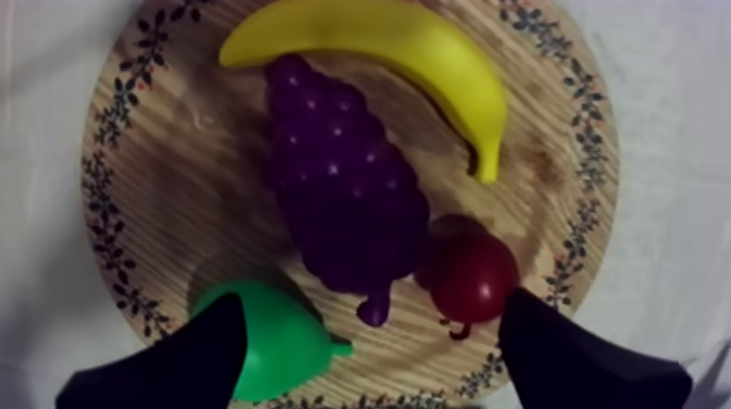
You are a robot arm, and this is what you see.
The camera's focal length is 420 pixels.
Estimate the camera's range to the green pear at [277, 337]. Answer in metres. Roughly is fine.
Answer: Approx. 0.19 metres.
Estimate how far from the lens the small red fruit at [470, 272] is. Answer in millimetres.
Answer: Approx. 205 millimetres.
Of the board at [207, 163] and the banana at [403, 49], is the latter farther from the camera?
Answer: No.
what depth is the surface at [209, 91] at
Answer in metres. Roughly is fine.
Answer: Approx. 0.21 metres.
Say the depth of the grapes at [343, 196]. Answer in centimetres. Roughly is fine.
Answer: Approx. 18 centimetres.
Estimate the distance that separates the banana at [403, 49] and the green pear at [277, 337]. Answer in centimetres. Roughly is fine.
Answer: Approx. 15 centimetres.
